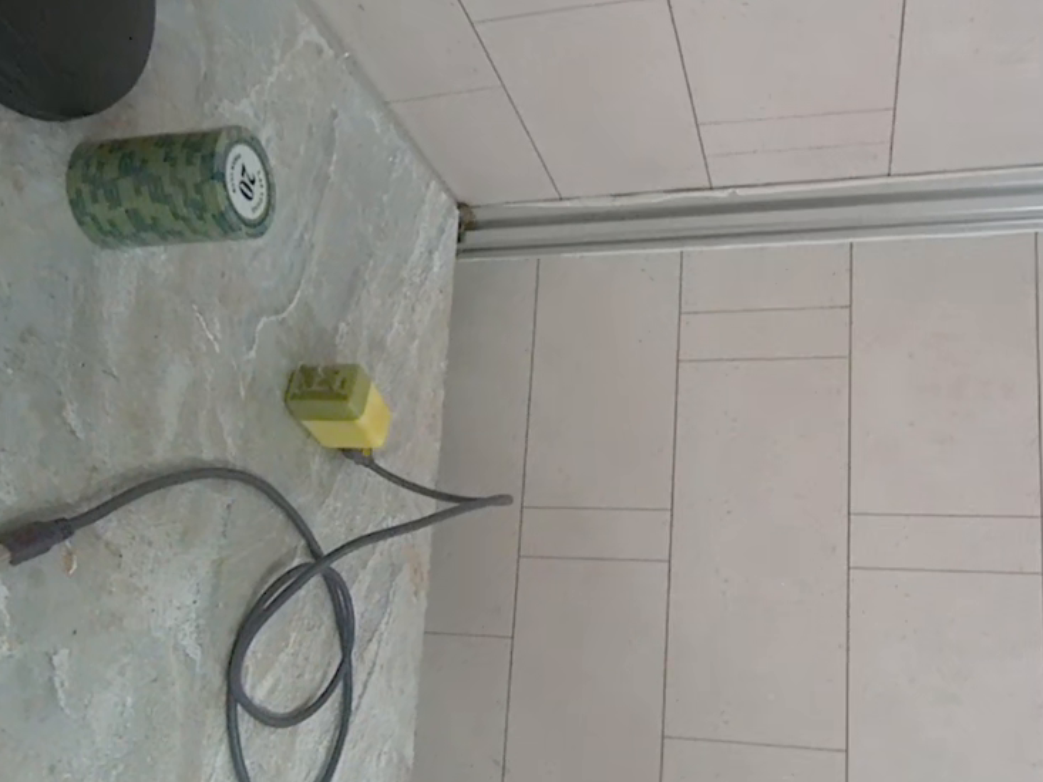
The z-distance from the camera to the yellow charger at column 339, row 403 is 19.4in.
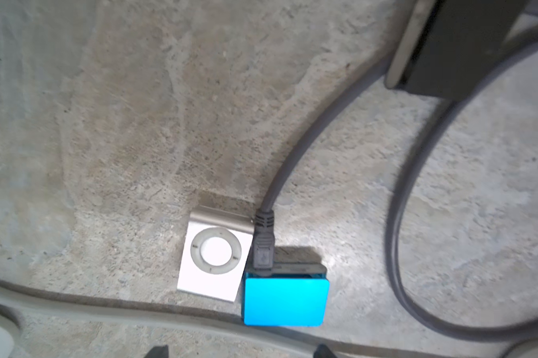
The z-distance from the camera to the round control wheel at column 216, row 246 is 4.6in.
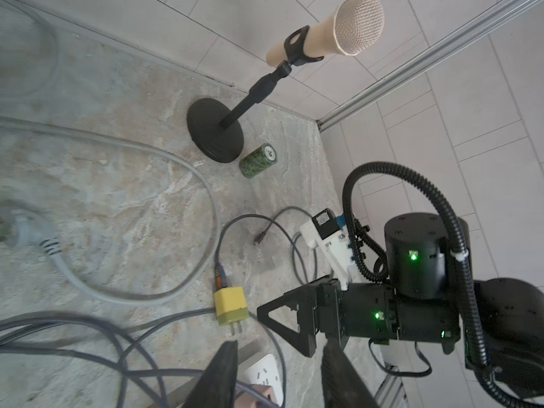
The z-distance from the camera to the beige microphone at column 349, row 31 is 10.1in.
